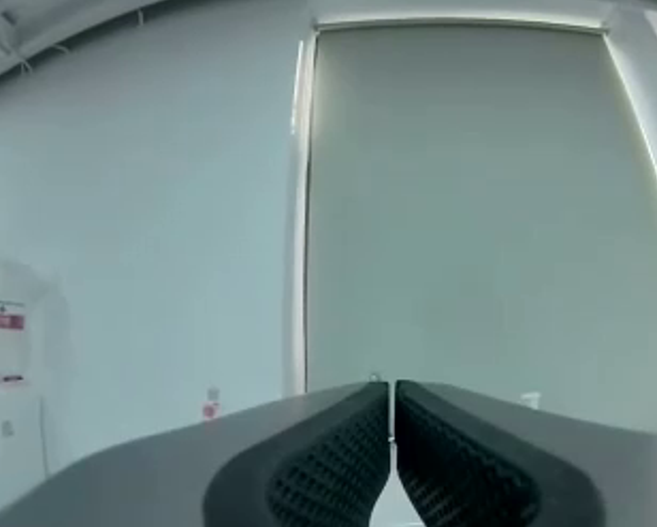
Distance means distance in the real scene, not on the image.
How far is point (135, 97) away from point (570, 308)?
2.128 m

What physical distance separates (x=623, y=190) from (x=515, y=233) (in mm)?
584

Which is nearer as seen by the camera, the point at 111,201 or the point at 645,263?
the point at 645,263

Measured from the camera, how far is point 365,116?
1291mm

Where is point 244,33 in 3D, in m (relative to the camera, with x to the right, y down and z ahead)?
(-0.445, -1.076, 1.324)

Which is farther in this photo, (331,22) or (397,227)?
(331,22)

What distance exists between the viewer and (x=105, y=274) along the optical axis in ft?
3.993

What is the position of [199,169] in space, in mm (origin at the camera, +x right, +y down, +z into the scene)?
(-505, -350, 1201)

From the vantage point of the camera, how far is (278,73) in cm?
122.0

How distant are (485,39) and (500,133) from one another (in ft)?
1.954

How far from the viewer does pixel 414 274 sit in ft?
3.687

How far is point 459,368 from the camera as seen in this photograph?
40.67 inches

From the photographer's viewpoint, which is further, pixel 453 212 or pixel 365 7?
pixel 365 7

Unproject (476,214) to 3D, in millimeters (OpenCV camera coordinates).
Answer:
(555, -181, 1115)

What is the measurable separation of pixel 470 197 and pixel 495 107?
47.1cm

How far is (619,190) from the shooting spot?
0.997 meters

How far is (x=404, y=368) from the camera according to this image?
3.517 ft

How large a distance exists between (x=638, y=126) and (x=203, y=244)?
6.553 ft

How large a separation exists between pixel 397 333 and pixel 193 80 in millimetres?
1400

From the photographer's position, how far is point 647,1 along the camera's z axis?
2.953 ft

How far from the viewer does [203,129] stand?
1240mm
